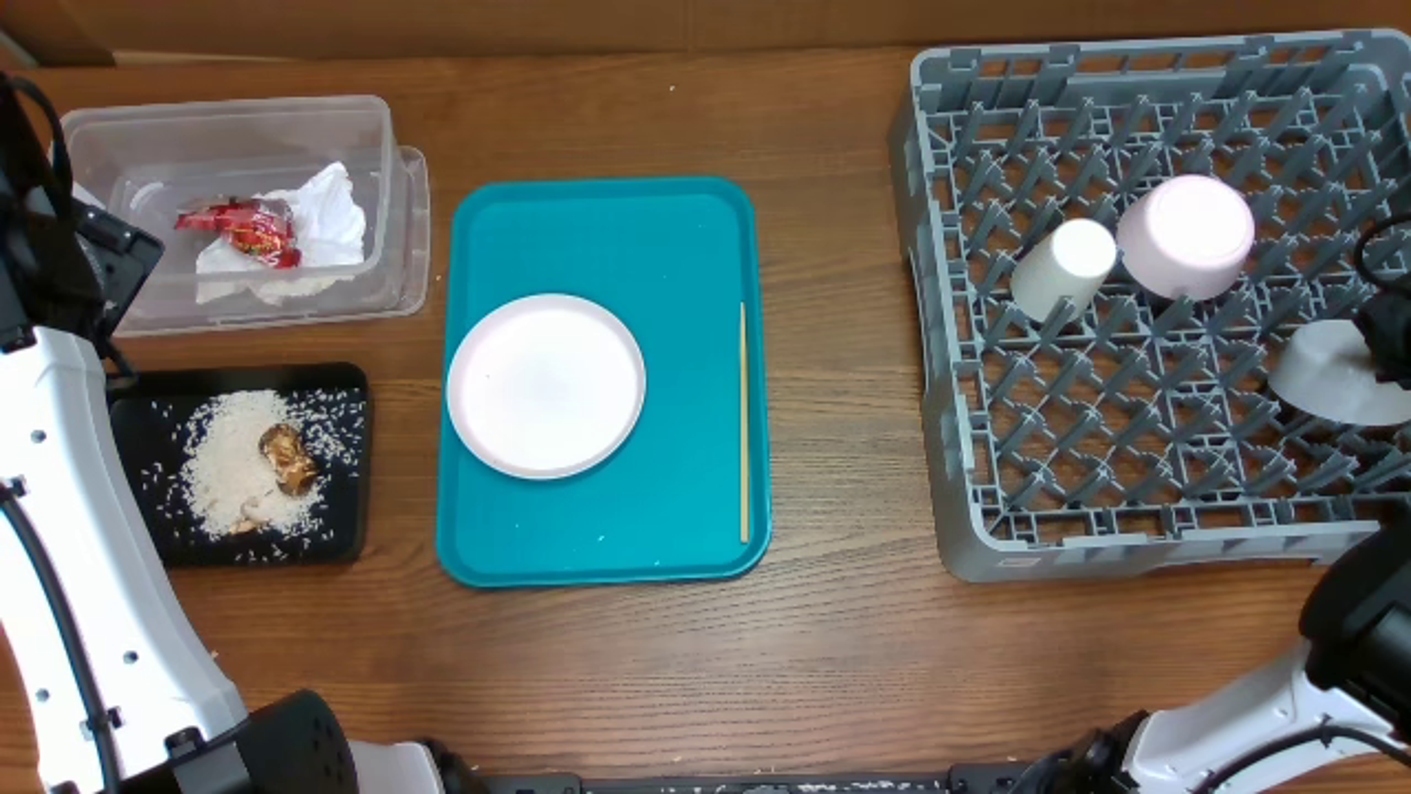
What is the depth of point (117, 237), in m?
0.594
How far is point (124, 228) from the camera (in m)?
0.596
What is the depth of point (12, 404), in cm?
38.5
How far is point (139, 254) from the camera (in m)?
0.600
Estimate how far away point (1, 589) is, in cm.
38.0
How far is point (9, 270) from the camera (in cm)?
38.9
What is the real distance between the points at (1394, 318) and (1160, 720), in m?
0.347
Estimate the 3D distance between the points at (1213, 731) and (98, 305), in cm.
65.2
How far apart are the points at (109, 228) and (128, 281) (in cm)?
4.1
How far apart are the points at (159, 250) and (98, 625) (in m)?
0.300
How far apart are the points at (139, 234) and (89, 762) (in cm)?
34.1
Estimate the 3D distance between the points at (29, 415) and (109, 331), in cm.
20.4
